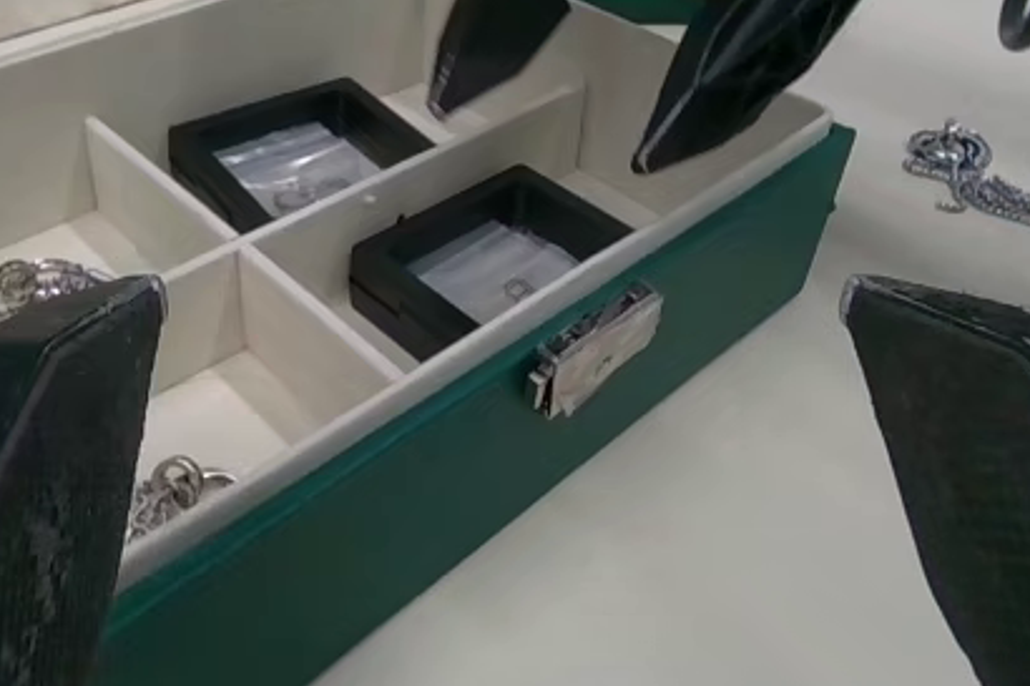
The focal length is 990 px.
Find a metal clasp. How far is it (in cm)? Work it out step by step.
Pixel: (574, 365)
Edges: (533, 402), (654, 291)
Apparent span = √((654 - 533)² + (402 - 291)²) = 164 px
True span ≈ 3.5 cm
Depth = focal length × true span / apparent span = 990 × 3.5 / 164 = 21.1 cm
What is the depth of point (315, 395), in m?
0.238
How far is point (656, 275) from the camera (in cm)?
21.2
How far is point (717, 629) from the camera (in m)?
0.209
